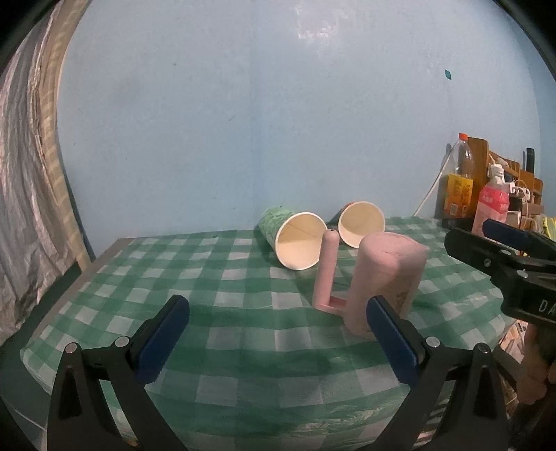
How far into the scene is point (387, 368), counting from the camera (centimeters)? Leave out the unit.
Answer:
14.6
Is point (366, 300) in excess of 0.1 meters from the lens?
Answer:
yes
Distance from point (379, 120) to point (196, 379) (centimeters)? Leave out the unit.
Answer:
54.7
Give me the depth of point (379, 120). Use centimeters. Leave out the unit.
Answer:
39.3
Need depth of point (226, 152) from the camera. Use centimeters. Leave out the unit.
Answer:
39.3
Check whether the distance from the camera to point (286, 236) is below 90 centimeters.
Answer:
yes
